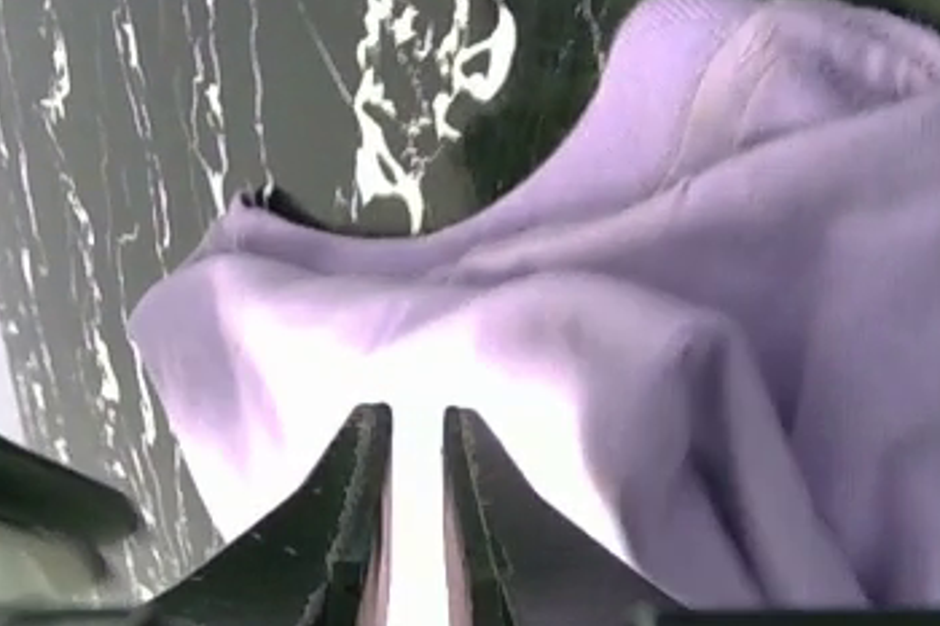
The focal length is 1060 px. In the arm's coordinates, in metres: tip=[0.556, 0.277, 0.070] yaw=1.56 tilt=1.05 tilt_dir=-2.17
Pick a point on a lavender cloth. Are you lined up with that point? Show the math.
Lavender cloth: at (699, 323)
Where the gripper would land if lowered straight down: (526, 387)
Offset right in the image: about 0.024 m
Offset up in the image: about 0.016 m
Image right, in the arm's axes = (cos(yaw), sin(yaw)) = (cos(1.56), sin(1.56)) = (0.011, 1.000)
Image up, in the arm's axes = (-sin(yaw), cos(yaw)) = (-1.000, 0.011)
Move = offset right * image right + offset up * image up = 0.024 * (0.011, 1.000) + 0.016 * (-1.000, 0.011) = (-0.016, 0.024) m
Goal = tip + move = (0.556, 0.277) + (-0.016, 0.024) = (0.540, 0.301) m
Distance to move = sqrt((-0.016)^2 + 0.024^2) = 0.029 m
Lined up (within 0.02 m)? 0.029 >= 0.02, so no
